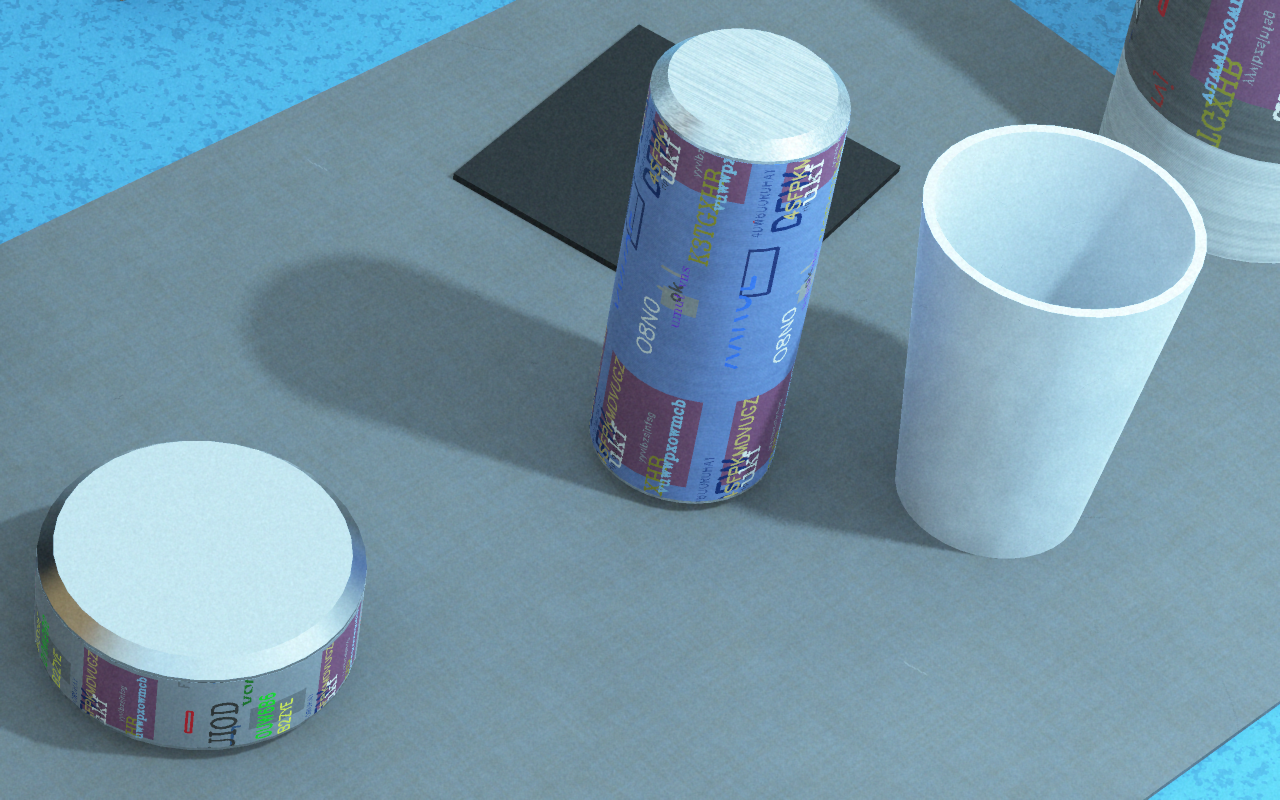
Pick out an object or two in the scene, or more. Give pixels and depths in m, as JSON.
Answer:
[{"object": "cup", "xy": [1018, 363], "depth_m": 1.014}]

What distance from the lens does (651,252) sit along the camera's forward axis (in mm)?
1017

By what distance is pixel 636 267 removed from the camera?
1026mm

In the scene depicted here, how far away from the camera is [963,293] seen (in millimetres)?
1009

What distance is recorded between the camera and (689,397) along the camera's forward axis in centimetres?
104.1

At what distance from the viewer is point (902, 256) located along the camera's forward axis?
116.4cm

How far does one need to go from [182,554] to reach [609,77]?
0.279 meters

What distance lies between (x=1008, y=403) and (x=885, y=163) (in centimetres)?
18.1

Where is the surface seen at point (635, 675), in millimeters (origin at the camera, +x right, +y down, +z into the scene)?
(-1, 74, 1026)

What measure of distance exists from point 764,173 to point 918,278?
2.72 inches

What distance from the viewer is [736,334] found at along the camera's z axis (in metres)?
1.026

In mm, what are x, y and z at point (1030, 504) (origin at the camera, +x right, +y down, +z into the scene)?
(108, 29, 1058)

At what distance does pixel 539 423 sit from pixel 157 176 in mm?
147

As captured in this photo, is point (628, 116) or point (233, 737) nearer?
point (233, 737)

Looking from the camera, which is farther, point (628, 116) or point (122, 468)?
point (628, 116)

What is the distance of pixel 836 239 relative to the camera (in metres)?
1.165

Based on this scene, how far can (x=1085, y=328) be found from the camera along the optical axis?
3.283 feet

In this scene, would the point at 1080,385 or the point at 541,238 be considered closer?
the point at 1080,385
